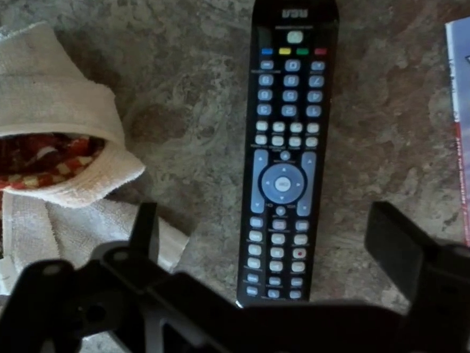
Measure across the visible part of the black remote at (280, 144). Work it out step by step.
Actual span ≈ 4.5 cm
Opposite edges: (244, 142), (326, 147)
Span in the image = √((326 − 244)² + (147 − 142)²) = 82 px
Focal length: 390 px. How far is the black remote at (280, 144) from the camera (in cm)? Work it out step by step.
Depth = focal length × actual span ÷ span in the image = 390 × 4.5 ÷ 82 = 21.4 cm
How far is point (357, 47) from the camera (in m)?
0.231
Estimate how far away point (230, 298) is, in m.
0.288
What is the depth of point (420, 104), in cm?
23.4
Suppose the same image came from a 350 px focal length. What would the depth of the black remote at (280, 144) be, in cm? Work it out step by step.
Depth = focal length × actual span ÷ span in the image = 350 × 4.5 ÷ 82 = 19.2 cm
